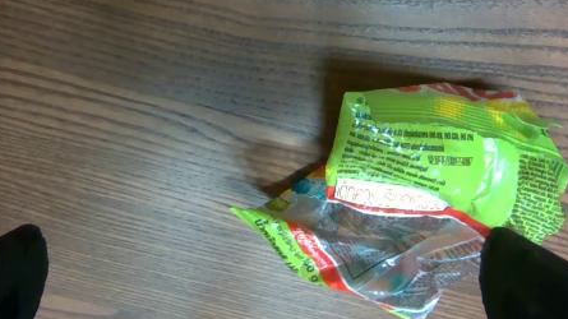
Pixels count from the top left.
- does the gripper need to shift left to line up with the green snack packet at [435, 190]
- No.
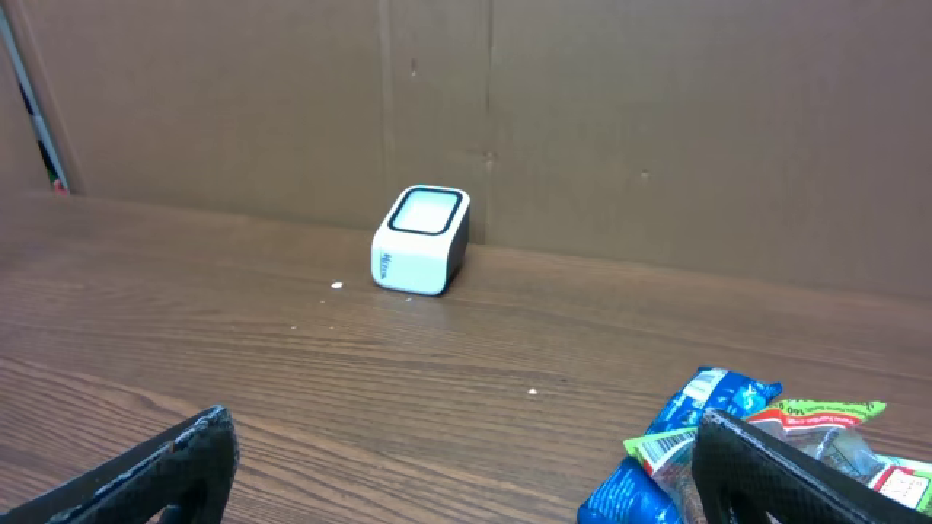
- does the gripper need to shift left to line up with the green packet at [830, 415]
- No.
